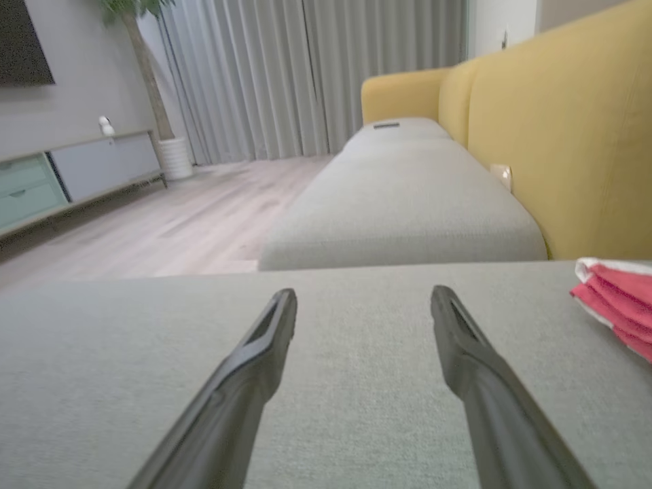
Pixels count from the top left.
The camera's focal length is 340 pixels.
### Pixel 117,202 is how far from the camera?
approx. 2897 millimeters

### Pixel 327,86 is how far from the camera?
approx. 3612 millimeters

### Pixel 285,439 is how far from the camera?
approx. 207 millimeters

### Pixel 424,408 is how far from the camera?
approx. 209 millimeters

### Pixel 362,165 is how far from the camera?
approx. 1050 millimeters

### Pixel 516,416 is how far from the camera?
approx. 58 millimeters

